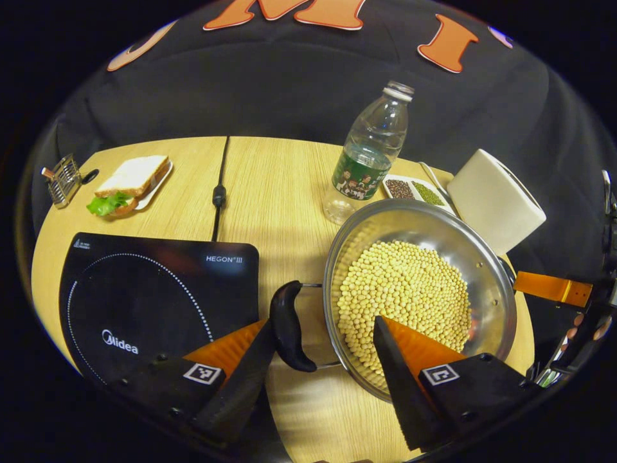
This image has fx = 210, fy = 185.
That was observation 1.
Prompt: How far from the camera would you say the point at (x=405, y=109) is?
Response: 6.3in

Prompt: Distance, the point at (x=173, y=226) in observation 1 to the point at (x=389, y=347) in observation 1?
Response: 11.0in

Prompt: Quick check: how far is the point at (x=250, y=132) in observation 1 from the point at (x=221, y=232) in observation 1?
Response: 10.2in

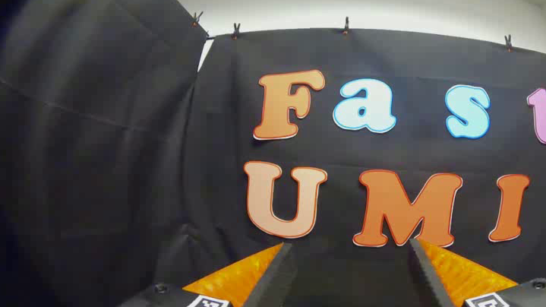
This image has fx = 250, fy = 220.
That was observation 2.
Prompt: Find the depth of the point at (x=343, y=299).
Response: 24.9in

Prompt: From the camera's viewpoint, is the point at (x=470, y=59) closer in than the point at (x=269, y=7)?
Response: Yes

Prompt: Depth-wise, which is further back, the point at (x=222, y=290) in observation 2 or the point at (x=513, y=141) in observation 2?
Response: The point at (x=513, y=141) in observation 2

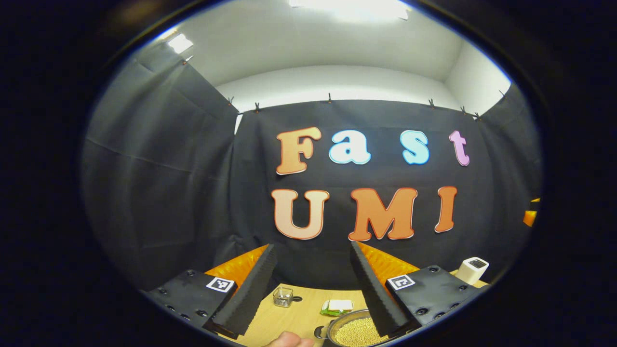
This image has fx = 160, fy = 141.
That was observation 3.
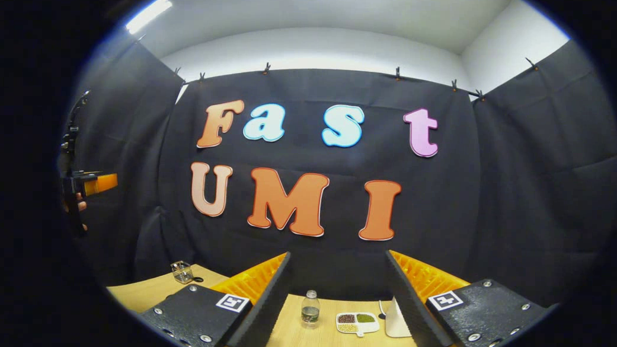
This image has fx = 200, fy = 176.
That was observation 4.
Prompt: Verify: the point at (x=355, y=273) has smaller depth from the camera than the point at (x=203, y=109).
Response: Yes

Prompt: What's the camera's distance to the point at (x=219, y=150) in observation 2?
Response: 34.1in

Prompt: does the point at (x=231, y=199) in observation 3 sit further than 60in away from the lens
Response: No

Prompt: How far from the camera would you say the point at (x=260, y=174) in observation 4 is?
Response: 26.8in

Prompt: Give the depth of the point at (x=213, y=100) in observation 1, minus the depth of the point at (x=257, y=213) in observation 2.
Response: -18.6in

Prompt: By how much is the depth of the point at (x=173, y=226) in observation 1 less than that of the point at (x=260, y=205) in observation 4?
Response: 17.3in

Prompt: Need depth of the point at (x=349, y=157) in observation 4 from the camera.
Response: 25.2in

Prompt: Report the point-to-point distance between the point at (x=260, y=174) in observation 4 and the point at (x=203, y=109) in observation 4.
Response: 19.1in

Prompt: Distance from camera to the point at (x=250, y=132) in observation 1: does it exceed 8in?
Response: Yes

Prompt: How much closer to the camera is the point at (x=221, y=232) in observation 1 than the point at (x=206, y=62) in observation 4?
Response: 32.2in

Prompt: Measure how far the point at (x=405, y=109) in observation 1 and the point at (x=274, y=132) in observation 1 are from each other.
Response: 11.0in

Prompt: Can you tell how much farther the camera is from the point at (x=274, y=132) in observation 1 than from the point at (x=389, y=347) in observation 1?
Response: 10.7in

